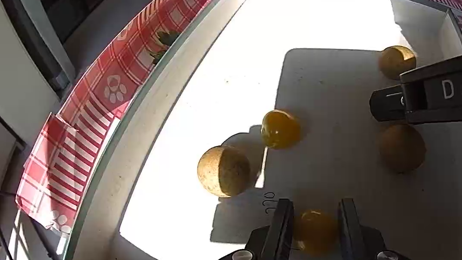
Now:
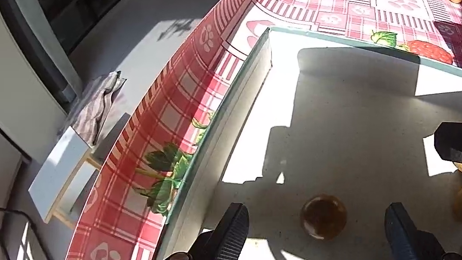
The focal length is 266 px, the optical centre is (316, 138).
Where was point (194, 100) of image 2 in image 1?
[192, 11]
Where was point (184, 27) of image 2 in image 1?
hidden
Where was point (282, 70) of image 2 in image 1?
out of view
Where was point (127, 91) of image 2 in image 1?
hidden
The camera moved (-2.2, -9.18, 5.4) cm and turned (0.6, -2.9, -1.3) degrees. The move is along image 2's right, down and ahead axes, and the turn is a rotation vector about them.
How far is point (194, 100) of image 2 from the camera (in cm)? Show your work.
Match in image 1: (192, 11)
Lens distortion: too large to triangulate
Depth by eye ≈ 15.5 cm
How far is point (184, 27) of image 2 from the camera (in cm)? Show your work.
Match in image 1: hidden, so can't triangulate
Depth by eye ≈ 114.3 cm
